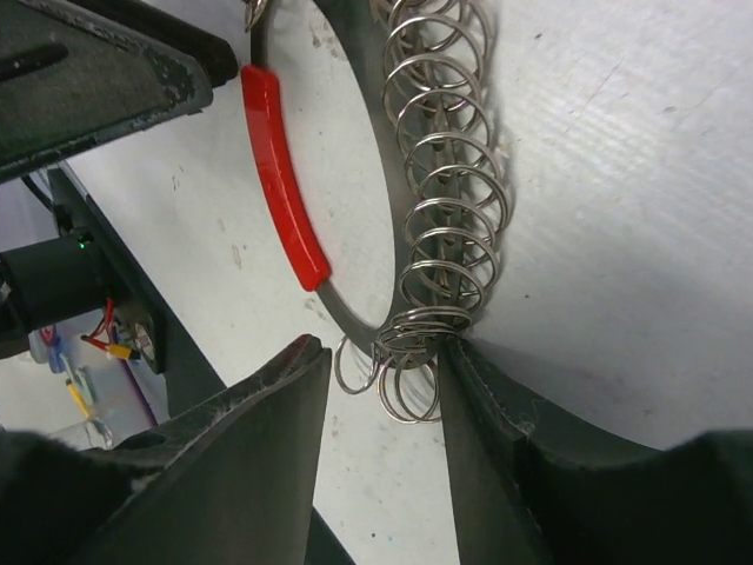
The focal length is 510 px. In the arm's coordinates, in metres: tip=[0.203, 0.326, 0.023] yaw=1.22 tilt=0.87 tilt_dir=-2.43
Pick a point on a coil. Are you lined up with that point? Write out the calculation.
Coil: at (435, 55)
Where the gripper would land if lowered straight down: (406, 330)
Offset right in the picture ≈ 0.004 m
Offset up in the picture ≈ 0.077 m
Picture right, in the arm's axes = (cos(yaw), sin(yaw)) = (cos(1.22), sin(1.22)) = (0.344, 0.939)
Picture up, in the arm's axes = (-sin(yaw), cos(yaw)) = (-0.939, 0.344)
Move = offset right × picture right + offset up × picture up = 0.004 × (0.344, 0.939) + 0.077 × (-0.939, 0.344) = (-0.071, 0.030) m
Goal = tip + move = (0.203, 0.326) + (-0.071, 0.030) = (0.132, 0.356) m
Length of the move = √((-0.071)² + 0.030²) = 0.077 m
Lined up (within 0.02 m)? 0.077 ≥ 0.02, so no
